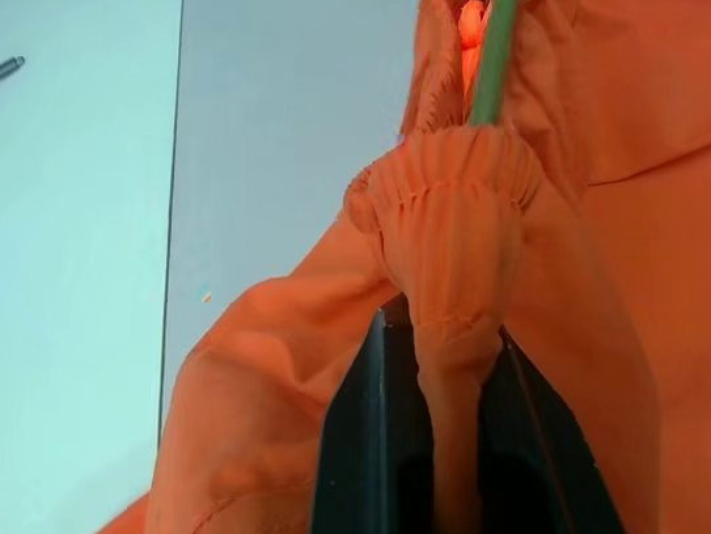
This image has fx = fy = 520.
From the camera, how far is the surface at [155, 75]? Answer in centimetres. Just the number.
38.4
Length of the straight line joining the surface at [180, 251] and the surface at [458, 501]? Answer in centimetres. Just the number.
27.2
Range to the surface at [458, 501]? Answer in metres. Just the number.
0.063
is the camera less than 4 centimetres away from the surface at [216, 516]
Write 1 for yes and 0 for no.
0
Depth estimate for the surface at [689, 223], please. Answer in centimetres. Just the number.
18.4
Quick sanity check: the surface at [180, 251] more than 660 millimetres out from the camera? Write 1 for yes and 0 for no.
0
